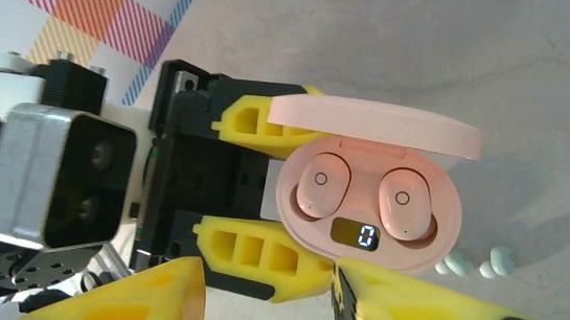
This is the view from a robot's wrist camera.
To retreat from the pink case at (371, 122), should a gripper at the image's centre head left or right in the picture?
=> Left
If the camera image were mistakenly flipped horizontally, would the pink earbud at (404, 187) appear to the right or left of the gripper?
=> Left
